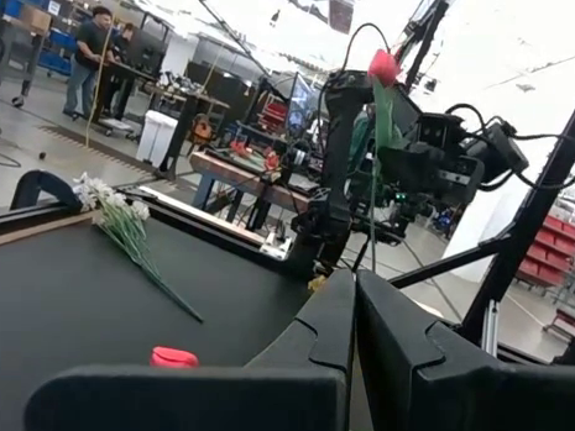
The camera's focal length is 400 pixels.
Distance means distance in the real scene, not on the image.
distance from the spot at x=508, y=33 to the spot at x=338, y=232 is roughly four hundred twenty-three centimetres
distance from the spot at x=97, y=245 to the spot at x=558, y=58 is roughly four hundred seventy-one centimetres
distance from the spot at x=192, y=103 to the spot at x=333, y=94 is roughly four hundred thirty-five centimetres
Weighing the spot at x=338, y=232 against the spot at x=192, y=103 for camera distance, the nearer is the spot at x=338, y=232.
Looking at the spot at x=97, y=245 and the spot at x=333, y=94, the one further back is the spot at x=333, y=94.
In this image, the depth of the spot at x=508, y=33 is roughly three hundred eighty-eight centimetres.
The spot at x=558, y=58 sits three hundred eighty-three centimetres from the camera.
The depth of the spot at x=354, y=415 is forty-three centimetres.
